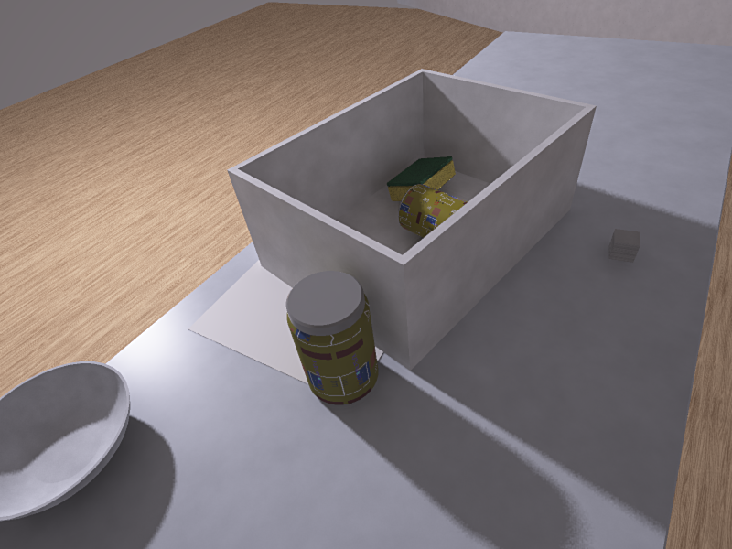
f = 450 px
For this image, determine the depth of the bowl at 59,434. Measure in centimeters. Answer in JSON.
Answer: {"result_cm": 51.1}
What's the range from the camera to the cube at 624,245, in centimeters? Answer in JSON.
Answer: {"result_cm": 60.7}
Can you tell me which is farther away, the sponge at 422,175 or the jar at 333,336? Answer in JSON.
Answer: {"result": "sponge"}
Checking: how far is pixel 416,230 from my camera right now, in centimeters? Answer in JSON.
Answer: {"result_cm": 66.6}
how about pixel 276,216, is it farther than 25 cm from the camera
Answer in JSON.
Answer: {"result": true}
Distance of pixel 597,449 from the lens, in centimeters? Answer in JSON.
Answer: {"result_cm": 44.0}
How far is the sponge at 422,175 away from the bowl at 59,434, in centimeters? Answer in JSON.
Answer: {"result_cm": 60.5}
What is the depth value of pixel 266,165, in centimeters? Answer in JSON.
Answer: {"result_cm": 60.8}
